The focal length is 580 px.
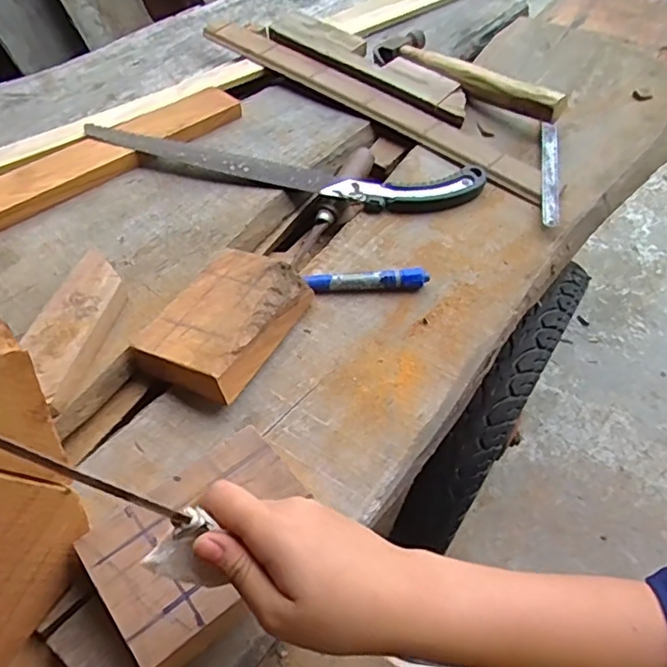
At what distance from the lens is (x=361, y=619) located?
300mm

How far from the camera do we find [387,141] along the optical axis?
79.2 cm

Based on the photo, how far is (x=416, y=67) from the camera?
813mm

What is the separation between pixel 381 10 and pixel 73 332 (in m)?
0.78

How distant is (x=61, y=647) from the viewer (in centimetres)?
40.9

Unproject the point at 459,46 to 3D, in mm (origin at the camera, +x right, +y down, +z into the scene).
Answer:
(198, -450, 915)

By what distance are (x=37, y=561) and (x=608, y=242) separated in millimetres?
1561

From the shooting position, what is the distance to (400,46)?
2.870 ft

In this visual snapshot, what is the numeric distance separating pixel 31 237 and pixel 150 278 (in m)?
0.16

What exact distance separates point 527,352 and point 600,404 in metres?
0.72

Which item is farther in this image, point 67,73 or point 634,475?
point 634,475

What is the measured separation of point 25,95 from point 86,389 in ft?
1.86

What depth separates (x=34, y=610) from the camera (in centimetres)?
40.5

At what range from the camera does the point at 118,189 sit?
27.78 inches

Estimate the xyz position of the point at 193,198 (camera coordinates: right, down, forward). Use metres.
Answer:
(-0.167, -0.161, 0.698)

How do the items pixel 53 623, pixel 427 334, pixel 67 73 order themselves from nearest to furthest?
pixel 53 623
pixel 427 334
pixel 67 73

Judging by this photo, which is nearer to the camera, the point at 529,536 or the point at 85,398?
the point at 85,398

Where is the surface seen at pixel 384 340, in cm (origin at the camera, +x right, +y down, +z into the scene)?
(5.1, 0.7, 58.2)

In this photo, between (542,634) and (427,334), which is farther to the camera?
(427,334)

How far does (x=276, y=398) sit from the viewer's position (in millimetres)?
538

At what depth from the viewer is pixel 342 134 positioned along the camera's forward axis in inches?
30.61

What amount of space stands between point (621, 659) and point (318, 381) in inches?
12.48

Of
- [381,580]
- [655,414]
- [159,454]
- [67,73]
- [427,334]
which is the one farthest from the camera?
[655,414]
